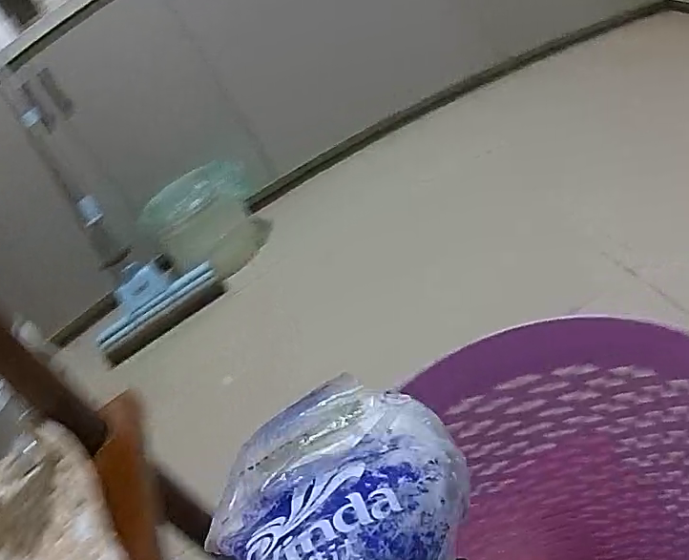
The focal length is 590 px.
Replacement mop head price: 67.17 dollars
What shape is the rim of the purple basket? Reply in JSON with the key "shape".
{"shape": "round"}

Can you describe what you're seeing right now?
I see a tilted view of a room with a pale floor, where a plastic-wrapped package with blue and white print sits in front of a purple perforated basket, and a mop and a lined bin stand by grey cabinets in the background.

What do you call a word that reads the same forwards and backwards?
A palindrome

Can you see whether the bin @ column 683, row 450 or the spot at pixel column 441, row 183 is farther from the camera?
Probably the spot at pixel column 441, row 183.

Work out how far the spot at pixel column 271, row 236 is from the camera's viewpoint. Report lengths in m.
The spot at pixel column 271, row 236 sits about 1.4 m away.

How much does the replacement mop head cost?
67.17 dollars

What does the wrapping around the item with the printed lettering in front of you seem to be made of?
Clear plastic

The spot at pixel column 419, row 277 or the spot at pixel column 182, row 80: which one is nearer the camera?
The closer one is the spot at pixel column 419, row 277.

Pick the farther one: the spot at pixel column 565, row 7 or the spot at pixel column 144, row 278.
I think the spot at pixel column 565, row 7.

